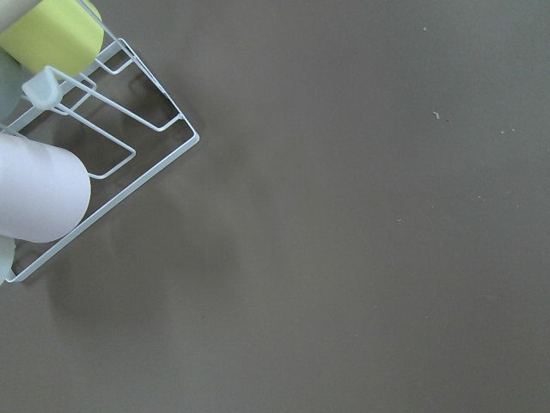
<question>Depth of the point at column 481, row 33 from the viewer?</question>
<answer>The camera is 37.8 centimetres from the point at column 481, row 33.</answer>
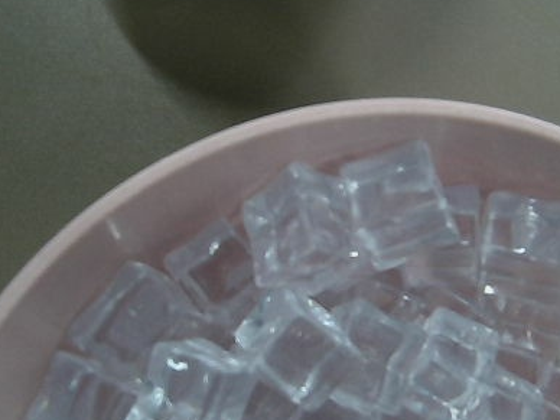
<question>Depth of the point at column 461, row 321 from the viewer?</question>
<answer>The camera is 17.9 centimetres from the point at column 461, row 321.</answer>
